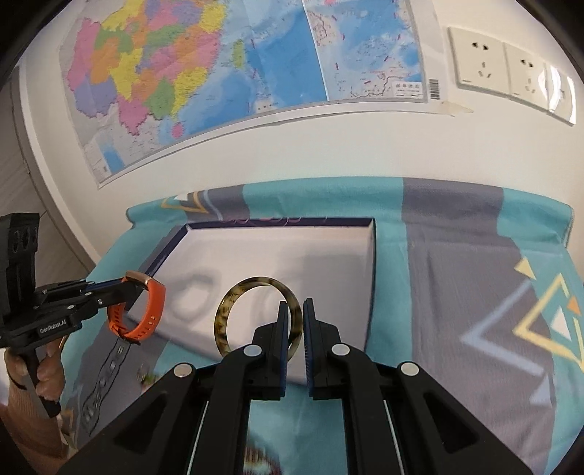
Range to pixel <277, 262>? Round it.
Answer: 0.27 m.
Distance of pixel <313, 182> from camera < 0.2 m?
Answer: Nope.
